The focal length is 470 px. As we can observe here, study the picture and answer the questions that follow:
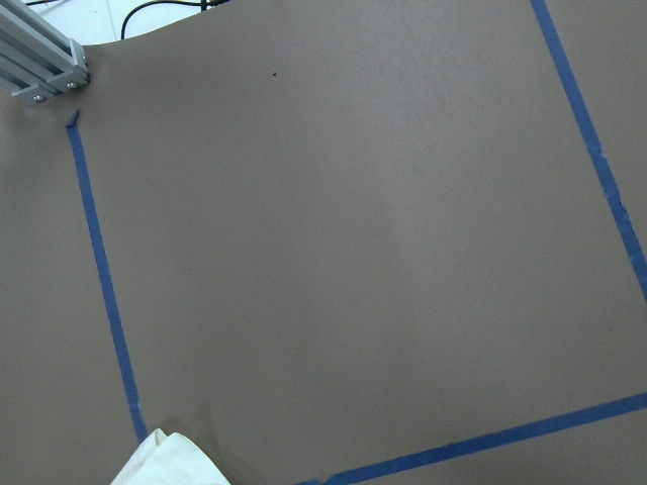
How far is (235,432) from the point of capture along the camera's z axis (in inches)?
14.08

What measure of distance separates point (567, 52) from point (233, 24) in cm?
27.1

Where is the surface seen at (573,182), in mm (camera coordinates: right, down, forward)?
(184, -43, 345)

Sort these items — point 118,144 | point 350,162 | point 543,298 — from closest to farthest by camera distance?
1. point 543,298
2. point 350,162
3. point 118,144

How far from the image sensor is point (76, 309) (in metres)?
0.39

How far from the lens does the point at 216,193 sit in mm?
384

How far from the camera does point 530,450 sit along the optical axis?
0.33 metres

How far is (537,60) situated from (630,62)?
0.07 meters

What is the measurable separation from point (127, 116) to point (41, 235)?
0.416 ft

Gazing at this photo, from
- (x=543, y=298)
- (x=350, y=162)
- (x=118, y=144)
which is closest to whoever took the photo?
(x=543, y=298)

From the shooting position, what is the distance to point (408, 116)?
0.37 meters

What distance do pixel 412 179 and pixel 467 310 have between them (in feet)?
0.35

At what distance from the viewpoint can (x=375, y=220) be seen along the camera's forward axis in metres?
0.36

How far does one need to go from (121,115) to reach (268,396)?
0.27m

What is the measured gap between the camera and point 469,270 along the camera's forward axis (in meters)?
0.35

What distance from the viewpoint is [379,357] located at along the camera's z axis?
0.35 meters

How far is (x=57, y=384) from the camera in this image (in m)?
0.38

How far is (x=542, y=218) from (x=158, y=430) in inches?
13.20

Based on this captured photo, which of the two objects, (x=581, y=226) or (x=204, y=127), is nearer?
(x=581, y=226)

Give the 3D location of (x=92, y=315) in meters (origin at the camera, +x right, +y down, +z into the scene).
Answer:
(-0.192, 0.062, 0.387)

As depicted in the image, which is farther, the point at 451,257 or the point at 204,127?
the point at 204,127

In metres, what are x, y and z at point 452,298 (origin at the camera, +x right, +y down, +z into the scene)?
(0.095, 0.043, 0.348)

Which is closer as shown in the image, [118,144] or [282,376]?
[282,376]
